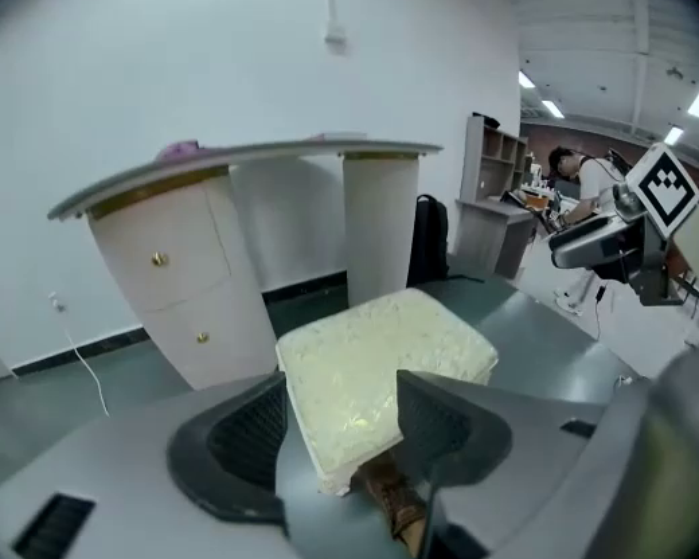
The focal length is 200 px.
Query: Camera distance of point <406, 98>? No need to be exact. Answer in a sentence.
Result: From the lens, point <406, 98> is about 861 mm away.
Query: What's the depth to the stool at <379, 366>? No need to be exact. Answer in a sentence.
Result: From where the picture was taken, the stool at <379, 366> is about 322 mm away.
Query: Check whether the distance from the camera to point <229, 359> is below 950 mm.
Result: Yep.
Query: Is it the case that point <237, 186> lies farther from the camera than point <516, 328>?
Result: Nope.
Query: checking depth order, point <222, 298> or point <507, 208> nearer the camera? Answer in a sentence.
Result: Between point <222, 298> and point <507, 208>, the one closer to the camera is point <222, 298>.
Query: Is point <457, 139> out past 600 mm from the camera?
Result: Yep.
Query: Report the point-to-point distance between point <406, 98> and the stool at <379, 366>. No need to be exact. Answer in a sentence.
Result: A straight line from point <406, 98> to the stool at <379, 366> would be 1275 mm long.
